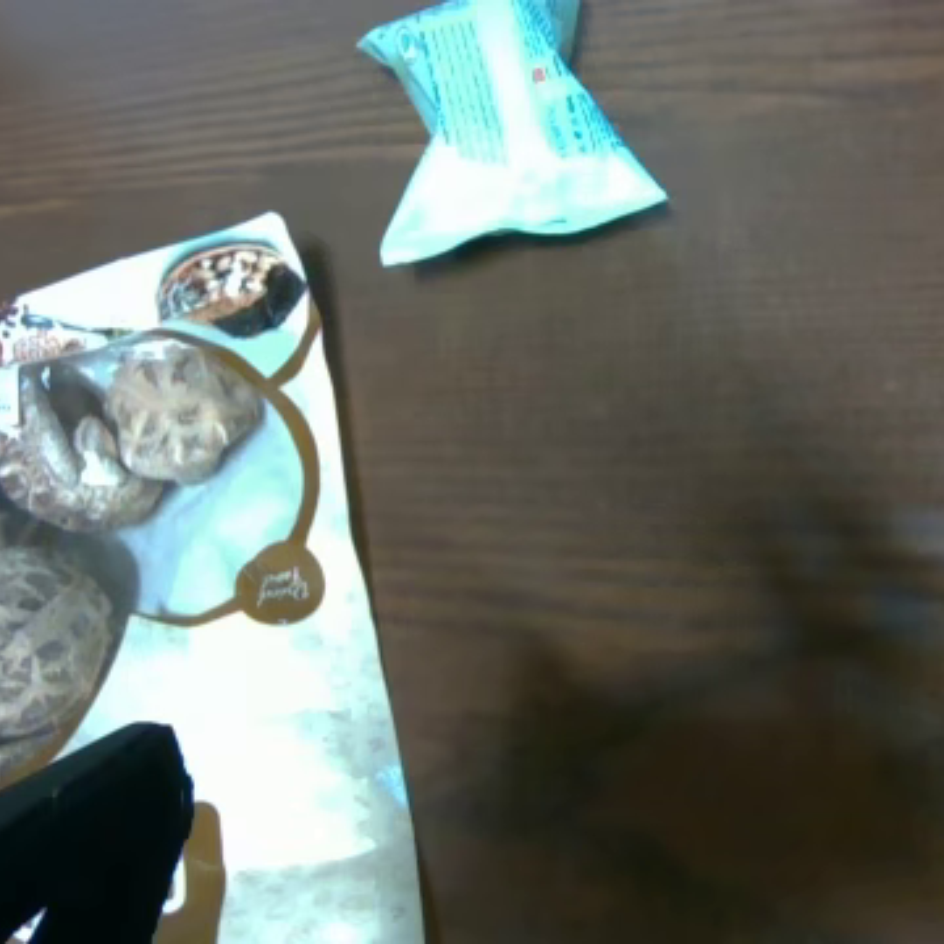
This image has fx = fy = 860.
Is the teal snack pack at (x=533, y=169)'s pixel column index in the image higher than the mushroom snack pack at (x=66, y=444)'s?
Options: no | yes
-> yes
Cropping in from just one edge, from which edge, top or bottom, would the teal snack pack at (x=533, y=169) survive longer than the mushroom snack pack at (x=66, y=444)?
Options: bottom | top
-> bottom
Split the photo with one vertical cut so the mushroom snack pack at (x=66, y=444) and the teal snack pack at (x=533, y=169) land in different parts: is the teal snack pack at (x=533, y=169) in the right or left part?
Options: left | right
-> right
